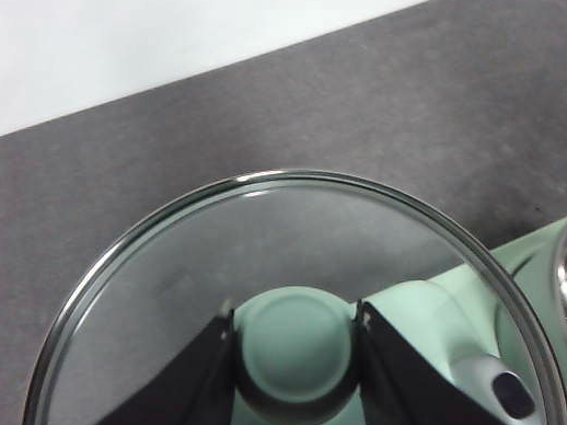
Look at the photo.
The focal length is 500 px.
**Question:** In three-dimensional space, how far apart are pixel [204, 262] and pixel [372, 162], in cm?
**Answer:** 32.5 centimeters or so.

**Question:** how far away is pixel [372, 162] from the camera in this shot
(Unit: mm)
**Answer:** It's roughly 481 millimeters from the lens.

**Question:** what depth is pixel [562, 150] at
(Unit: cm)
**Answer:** Approximately 48.7 centimeters.

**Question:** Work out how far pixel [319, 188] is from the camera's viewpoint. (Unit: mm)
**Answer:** About 185 millimeters.

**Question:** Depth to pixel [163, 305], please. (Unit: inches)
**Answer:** I'd say 7.0 inches.

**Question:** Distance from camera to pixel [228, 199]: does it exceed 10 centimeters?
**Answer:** Yes

